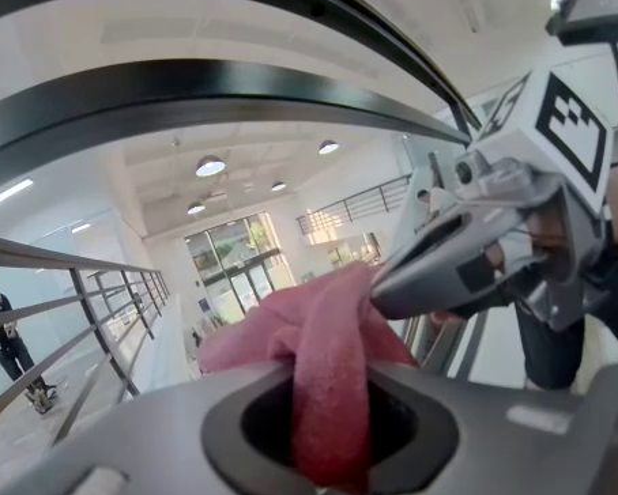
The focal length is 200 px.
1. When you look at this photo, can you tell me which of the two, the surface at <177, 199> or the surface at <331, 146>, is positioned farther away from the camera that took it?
the surface at <177, 199>
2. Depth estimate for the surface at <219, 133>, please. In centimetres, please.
396 cm
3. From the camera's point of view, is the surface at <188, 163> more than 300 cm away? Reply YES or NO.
YES
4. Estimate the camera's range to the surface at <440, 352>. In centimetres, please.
27 cm
